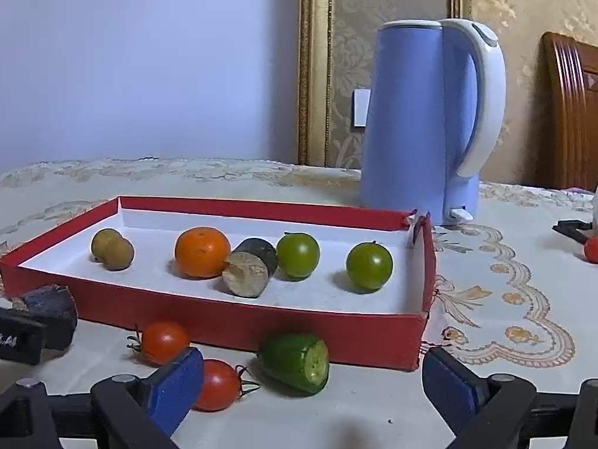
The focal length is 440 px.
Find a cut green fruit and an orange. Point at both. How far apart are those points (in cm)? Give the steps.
Cut green fruit: at (294, 360), depth ≈ 20.6 cm
Orange: at (200, 254), depth ≈ 32.4 cm
Difference in the image plane ≈ 9.1 cm
Depth difference = 32.4 - 20.6 = 11.8 cm
Straight-line distance = √(difference in the image plane² + depth difference²) = √(9.1² + 11.8²) = 14.9 cm
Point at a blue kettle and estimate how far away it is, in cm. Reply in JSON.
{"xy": [440, 78], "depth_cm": 43.1}
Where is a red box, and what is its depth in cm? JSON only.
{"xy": [378, 328], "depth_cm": 22.4}
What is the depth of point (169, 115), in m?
1.074
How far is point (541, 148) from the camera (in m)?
1.054
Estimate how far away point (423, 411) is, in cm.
20.1
